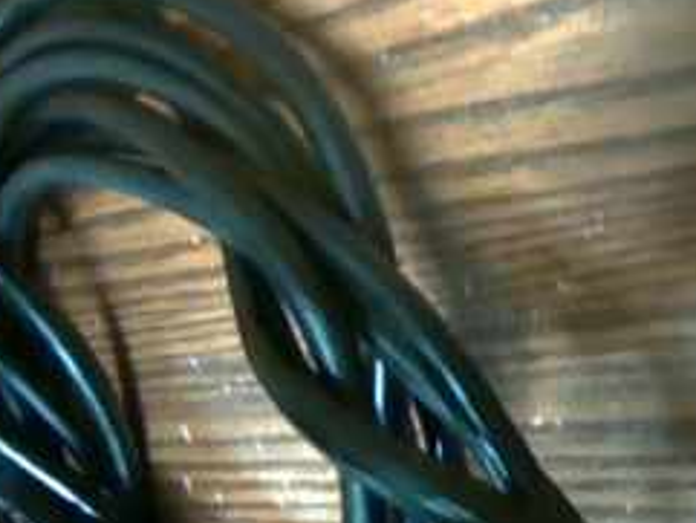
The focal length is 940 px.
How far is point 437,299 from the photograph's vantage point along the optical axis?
0.394 feet

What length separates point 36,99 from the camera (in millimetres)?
137

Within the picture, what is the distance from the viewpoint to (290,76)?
115 millimetres

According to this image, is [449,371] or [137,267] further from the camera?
[137,267]

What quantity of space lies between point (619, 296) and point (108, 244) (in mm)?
83

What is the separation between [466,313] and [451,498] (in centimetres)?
3.3

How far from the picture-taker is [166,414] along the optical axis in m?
0.16

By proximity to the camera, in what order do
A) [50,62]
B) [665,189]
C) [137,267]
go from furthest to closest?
[137,267] → [50,62] → [665,189]

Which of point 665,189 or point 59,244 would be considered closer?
point 665,189

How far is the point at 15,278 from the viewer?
156 millimetres

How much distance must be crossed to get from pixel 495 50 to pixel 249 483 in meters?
0.09

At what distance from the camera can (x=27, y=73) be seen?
13.5 centimetres

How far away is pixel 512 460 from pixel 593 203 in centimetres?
3.0

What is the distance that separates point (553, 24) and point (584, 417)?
4.7cm

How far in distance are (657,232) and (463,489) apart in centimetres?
3.5

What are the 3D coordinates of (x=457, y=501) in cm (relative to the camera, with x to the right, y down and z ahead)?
(1.1, 2.3, 9.0)

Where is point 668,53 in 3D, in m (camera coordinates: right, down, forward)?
(0.032, -0.021, 0.092)

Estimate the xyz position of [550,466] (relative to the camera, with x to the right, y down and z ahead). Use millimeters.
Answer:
(26, 27, 118)

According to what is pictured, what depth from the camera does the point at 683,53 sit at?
9.1 cm

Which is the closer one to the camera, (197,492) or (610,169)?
(610,169)

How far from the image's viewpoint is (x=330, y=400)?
0.10m

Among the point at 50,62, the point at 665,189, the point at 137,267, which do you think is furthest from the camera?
the point at 137,267

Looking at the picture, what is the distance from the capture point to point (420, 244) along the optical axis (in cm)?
11.9
